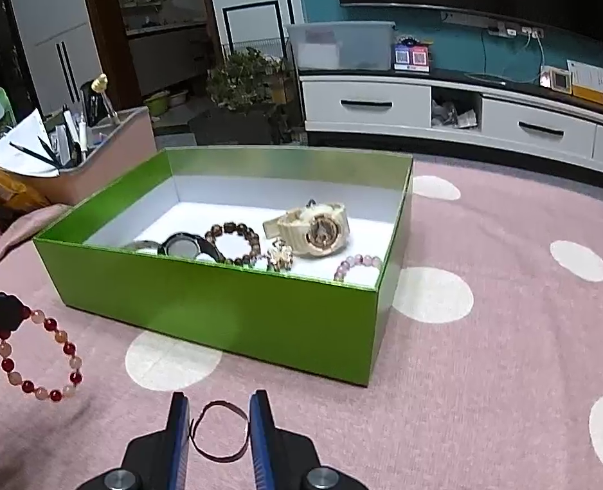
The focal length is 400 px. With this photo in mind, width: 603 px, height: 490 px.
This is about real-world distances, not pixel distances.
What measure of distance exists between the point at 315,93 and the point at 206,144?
1.907ft

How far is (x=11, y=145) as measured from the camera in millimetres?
410

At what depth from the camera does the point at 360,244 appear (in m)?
0.362

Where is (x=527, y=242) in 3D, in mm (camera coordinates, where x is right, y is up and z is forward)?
(234, 11, 360)

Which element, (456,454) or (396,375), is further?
(396,375)

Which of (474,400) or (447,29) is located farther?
(447,29)

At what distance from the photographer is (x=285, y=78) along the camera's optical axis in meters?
1.914

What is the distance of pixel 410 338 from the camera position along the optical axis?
0.861ft

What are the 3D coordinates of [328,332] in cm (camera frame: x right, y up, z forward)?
(1.6, -4.8, 21.4)

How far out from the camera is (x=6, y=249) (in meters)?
0.418

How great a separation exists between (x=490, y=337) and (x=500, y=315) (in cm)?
2.8

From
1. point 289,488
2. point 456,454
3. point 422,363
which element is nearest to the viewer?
point 289,488

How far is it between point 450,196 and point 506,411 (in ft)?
0.949

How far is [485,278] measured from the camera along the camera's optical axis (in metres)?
0.314

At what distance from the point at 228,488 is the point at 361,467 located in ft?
0.234

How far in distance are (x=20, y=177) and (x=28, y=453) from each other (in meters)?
0.420

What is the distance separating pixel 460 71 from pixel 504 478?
207.1 cm

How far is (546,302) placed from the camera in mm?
284

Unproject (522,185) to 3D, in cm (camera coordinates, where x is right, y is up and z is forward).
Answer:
(29.4, 8.7, 46.1)

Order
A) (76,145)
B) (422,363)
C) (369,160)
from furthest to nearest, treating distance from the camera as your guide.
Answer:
(76,145), (369,160), (422,363)

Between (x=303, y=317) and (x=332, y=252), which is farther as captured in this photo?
(x=332, y=252)

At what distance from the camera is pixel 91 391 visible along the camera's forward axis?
22.8cm

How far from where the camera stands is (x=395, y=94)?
1.681m
